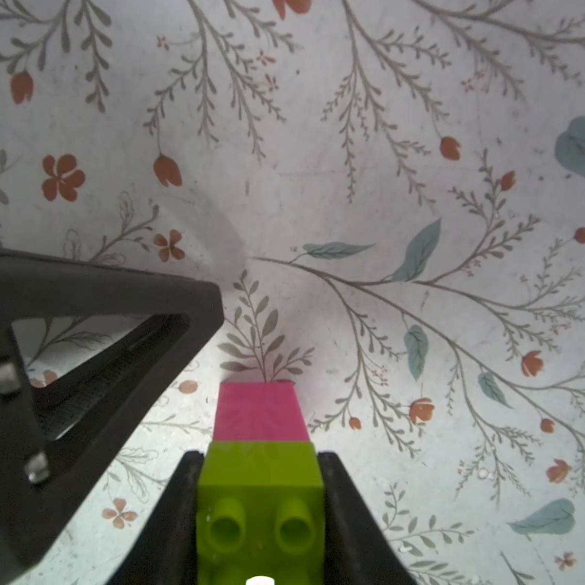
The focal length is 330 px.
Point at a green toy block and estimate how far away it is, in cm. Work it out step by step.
Pixel: (262, 488)
Opposite edges: (196, 513), (323, 513)
Size in the image = 323 - 196 = 127 px
Physical size ≈ 2.8 cm
Distance from the camera = focal length × physical size / size in the image = 330 × 2.8 / 127 = 7.3 cm
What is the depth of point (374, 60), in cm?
12.3
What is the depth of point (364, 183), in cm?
13.0
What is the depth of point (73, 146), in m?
0.122
